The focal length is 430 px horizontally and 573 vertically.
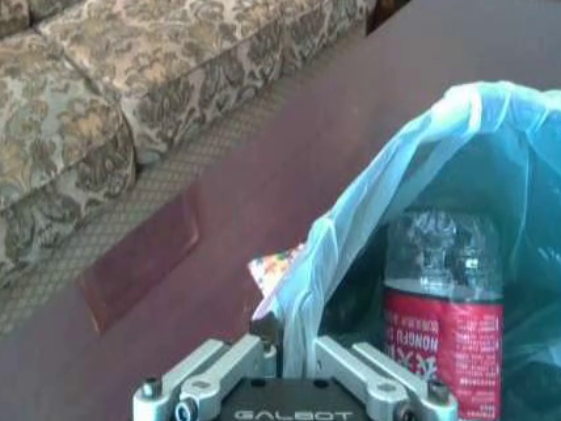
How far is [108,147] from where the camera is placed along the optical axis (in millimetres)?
1004

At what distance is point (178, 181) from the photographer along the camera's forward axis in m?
1.192

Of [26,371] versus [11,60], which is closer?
[26,371]

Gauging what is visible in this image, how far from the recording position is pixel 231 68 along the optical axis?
1193 mm

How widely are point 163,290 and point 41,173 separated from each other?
0.479 meters

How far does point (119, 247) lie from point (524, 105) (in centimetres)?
59.4

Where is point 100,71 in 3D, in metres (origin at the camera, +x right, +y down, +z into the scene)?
(-0.478, -0.277, 1.090)

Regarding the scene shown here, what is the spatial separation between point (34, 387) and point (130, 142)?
0.601m

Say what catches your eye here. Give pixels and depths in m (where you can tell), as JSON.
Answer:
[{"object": "pale bag", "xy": [515, 169], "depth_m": 0.251}, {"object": "red label", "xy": [448, 327]}]

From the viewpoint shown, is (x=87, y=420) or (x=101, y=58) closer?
(x=87, y=420)

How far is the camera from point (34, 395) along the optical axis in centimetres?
53.2

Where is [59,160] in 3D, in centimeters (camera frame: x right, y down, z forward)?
(-50.1, -8.5, 93.2)

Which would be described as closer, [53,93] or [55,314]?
[55,314]

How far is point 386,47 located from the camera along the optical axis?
1.026m

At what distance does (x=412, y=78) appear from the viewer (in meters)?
0.931

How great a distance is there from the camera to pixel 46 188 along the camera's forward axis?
91.7 centimetres

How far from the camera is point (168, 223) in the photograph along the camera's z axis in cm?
70.6

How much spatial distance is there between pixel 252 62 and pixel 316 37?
0.285m
